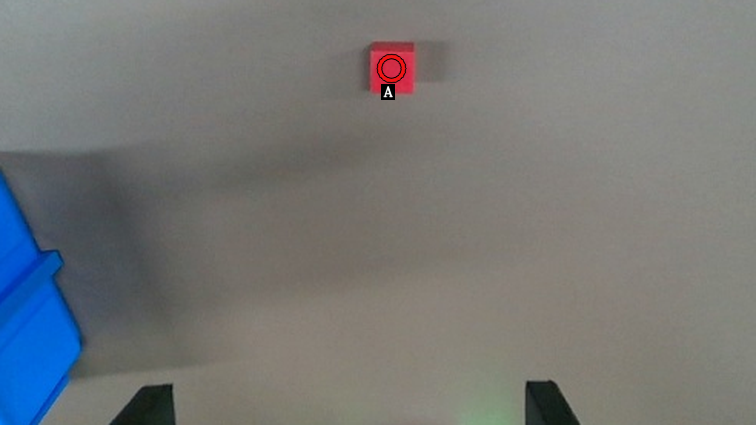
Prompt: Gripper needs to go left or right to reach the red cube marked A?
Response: right

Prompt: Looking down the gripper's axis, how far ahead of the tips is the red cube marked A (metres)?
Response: about 0.330m

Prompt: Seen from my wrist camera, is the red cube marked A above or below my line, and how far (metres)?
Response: 0.110m up

